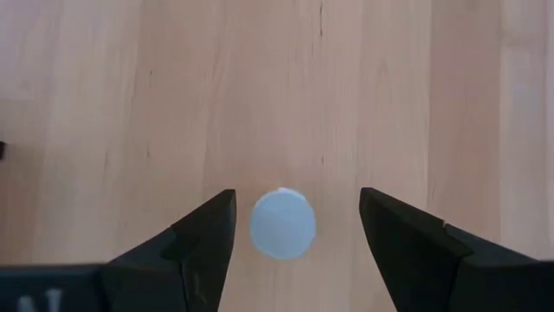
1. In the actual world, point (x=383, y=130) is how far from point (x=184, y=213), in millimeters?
Approximately 135 mm.
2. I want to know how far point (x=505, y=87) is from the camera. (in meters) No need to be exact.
Approximately 0.19 m.
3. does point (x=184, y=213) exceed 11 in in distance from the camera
No.
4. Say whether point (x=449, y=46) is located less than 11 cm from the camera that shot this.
No.
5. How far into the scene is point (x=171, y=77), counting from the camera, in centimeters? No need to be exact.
Approximately 18 cm.
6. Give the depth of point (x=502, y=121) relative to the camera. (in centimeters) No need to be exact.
Approximately 18 cm.
